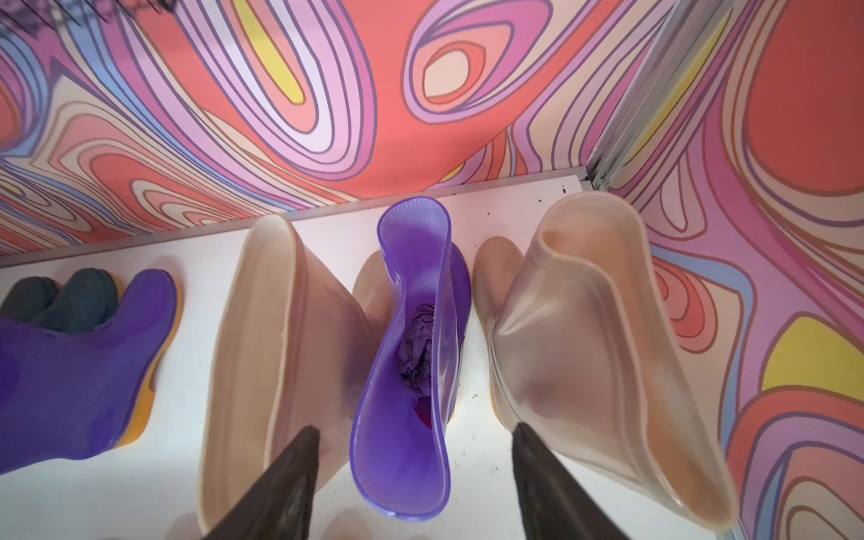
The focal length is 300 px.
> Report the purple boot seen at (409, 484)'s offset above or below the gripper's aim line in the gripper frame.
down by 72 mm
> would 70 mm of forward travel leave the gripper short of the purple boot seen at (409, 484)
no
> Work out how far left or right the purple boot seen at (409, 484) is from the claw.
left by 4 mm
